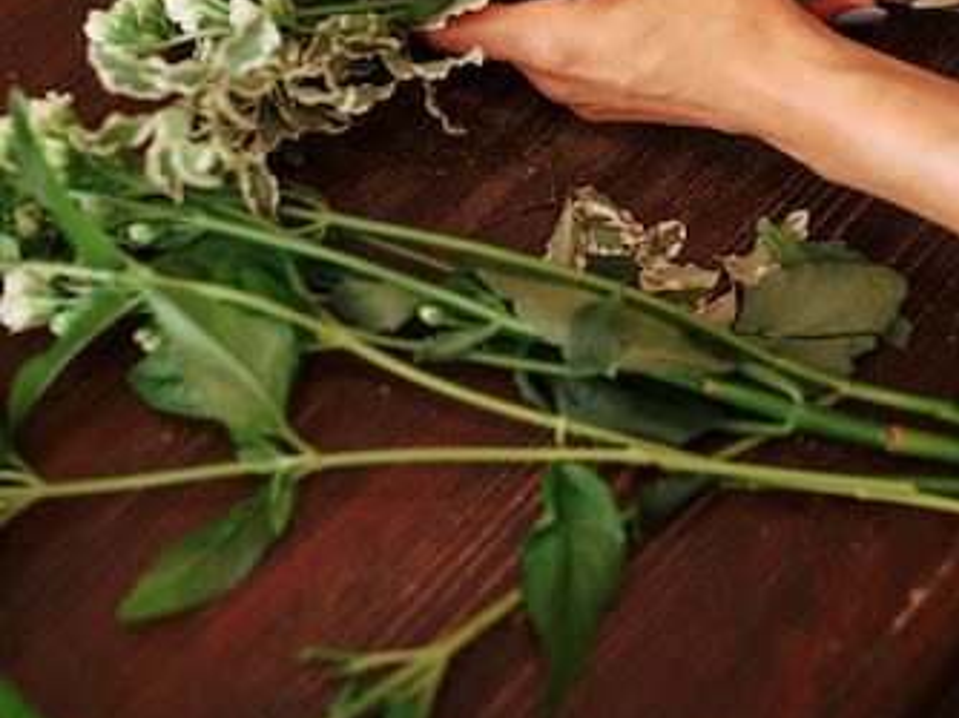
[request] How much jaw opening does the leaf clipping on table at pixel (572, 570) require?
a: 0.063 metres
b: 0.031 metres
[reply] b
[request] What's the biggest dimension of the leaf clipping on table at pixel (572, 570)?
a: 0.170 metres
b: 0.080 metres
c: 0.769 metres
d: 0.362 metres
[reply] b
